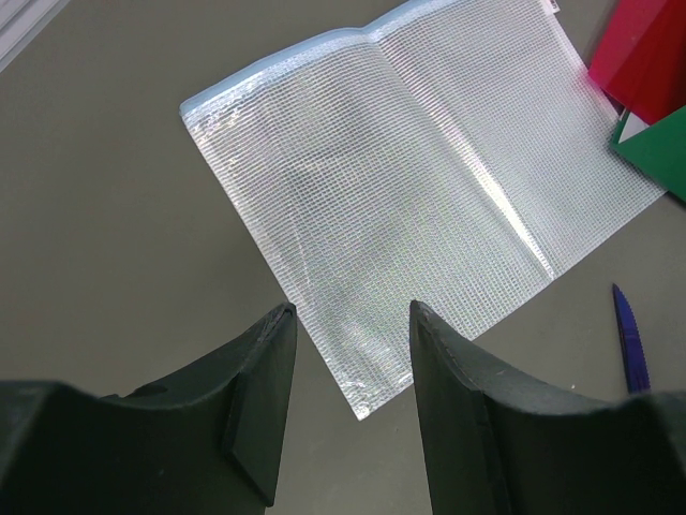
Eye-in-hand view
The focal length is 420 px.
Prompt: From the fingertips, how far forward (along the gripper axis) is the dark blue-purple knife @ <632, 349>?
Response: 75 millimeters

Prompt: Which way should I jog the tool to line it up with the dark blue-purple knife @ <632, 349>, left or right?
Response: right

